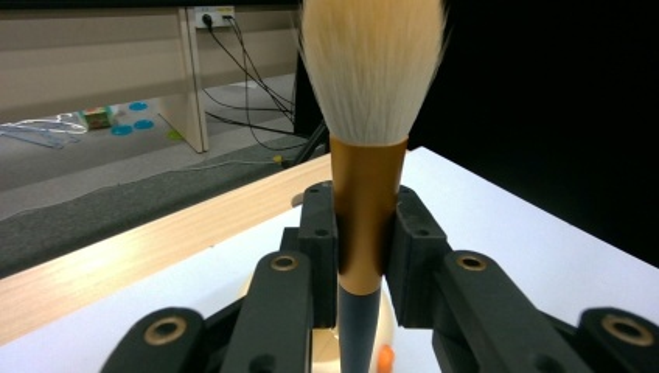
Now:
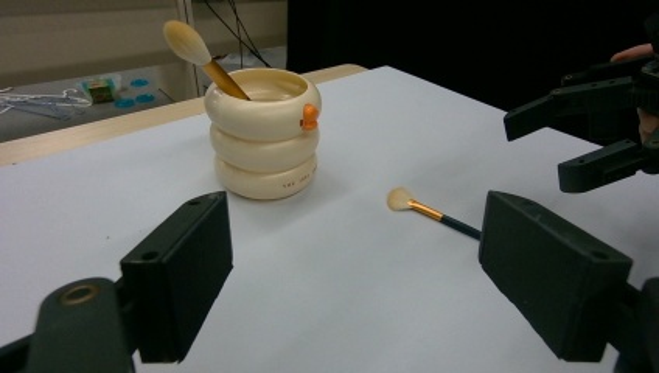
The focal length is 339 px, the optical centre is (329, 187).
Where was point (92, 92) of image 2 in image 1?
[88, 118]
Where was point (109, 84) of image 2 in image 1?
[106, 110]
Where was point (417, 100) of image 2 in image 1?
[466, 206]
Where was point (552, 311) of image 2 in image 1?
on the gripper
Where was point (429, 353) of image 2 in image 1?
out of view
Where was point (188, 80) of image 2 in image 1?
[190, 110]
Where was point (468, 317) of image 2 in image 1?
out of view
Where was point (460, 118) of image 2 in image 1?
[523, 240]
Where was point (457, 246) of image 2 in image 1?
out of view
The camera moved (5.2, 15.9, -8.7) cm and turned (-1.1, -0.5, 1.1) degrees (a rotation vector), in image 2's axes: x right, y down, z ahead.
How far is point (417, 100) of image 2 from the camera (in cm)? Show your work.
Match in image 1: (466, 206)
Lens distortion: small
With the camera's turn undone = (466, 206) rotated by (1.1, 0.5, -1.1) degrees = (470, 197)
Shift in y = 197 − 100 = 97 px
Pixels from centre = 197 − 187 = 10 px
Depth = (focal length × move down − pixels from centre × move ahead) ÷ shift = (339 × 15.9 − 10 × (-8.7)) ÷ 97 = (5390.1 − (-87)) ÷ 97 = 5477.1 ÷ 97 = 56.5 cm
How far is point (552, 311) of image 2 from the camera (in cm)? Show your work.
Match in image 1: it moves with the camera, so can't triangulate
Estimated depth ≈ 7.4 cm
